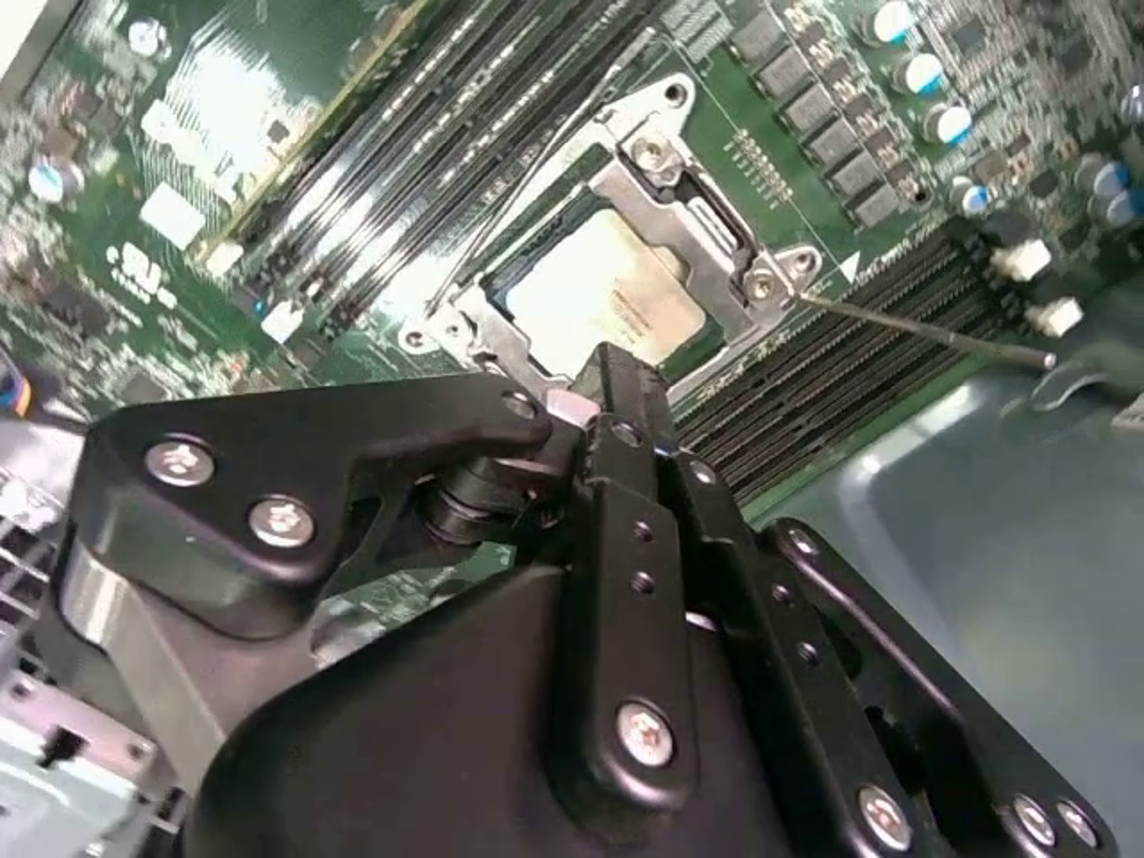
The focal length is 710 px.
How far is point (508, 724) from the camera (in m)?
0.065
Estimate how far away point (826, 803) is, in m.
0.065
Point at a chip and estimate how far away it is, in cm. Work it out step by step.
Pixel: (789, 70)
Endpoints: (767, 90), (801, 56)
Apparent size = sqrt((801 - 767)**2 + (90 - 56)**2) = 48 px
Actual size ~ 1.1 cm
Distance from the camera = focal length * actual size / apparent size = 710 * 1.1 / 48 = 16.3 cm
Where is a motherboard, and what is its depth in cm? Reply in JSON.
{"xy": [263, 195], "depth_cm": 18.0}
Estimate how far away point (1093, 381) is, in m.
0.182
